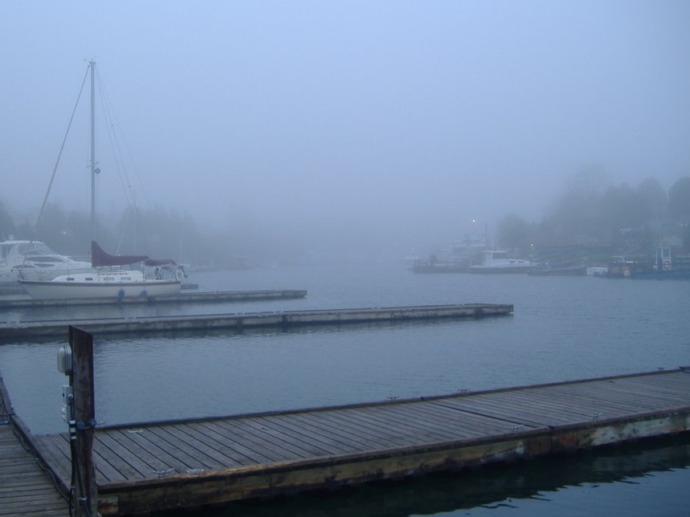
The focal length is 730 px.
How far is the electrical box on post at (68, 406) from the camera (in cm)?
534.0
